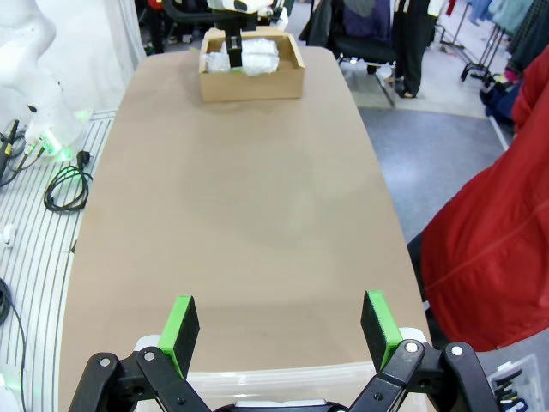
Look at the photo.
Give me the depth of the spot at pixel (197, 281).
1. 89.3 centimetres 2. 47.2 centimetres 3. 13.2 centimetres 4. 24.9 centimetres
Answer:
2
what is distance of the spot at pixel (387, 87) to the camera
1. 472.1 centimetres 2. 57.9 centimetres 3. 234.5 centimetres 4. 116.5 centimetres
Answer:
3
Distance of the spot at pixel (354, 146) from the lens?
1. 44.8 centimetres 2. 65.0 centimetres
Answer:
2
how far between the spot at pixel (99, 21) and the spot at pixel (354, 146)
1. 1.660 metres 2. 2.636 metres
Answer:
1
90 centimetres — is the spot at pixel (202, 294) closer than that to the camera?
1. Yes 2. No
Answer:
1
